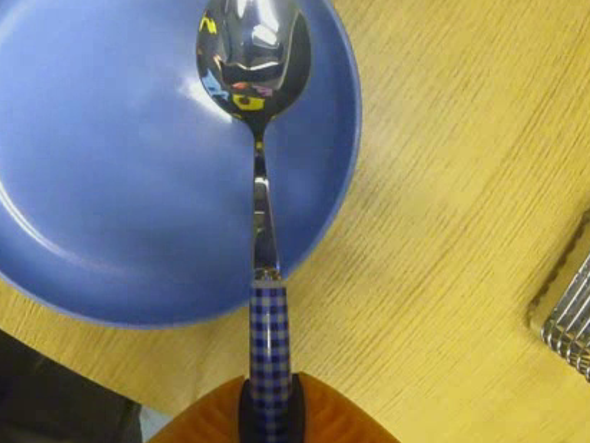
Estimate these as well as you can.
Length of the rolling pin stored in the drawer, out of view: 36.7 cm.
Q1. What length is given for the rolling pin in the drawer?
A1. The rolling pin's length is given as 36.7 cm.

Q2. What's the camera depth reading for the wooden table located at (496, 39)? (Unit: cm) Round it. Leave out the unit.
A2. 21

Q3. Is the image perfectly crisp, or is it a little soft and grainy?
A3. A little soft and grainy.

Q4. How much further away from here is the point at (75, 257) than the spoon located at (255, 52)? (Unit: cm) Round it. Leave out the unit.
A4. 6

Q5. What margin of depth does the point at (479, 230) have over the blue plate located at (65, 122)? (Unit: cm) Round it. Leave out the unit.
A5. 4

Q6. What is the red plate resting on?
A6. The plate is blue; it's on the table.

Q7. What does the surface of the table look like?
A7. It is a light yellowish-brown surface with a streaky wood grain.

